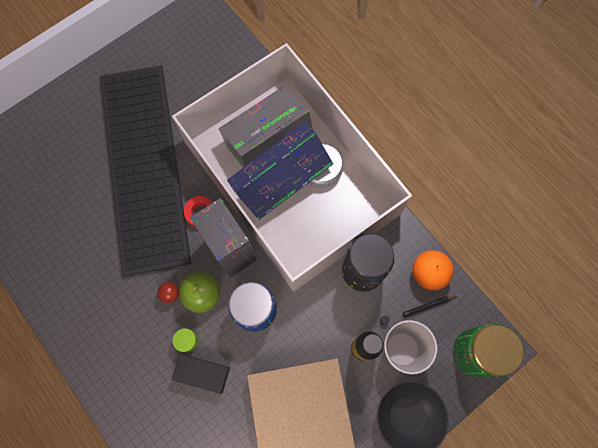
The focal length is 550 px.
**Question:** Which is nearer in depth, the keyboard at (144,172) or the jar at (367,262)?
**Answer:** The jar.

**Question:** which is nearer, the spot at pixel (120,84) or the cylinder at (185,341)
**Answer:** The cylinder at (185,341).

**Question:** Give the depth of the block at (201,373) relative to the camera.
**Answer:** 0.983 m.

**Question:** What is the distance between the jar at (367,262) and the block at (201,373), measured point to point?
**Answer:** 0.357 m.

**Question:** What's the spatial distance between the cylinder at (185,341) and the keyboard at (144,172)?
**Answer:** 0.347 m.

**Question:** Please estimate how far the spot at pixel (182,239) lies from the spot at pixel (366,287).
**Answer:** 0.363 m.

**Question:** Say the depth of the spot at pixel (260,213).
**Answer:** 1.043 m.

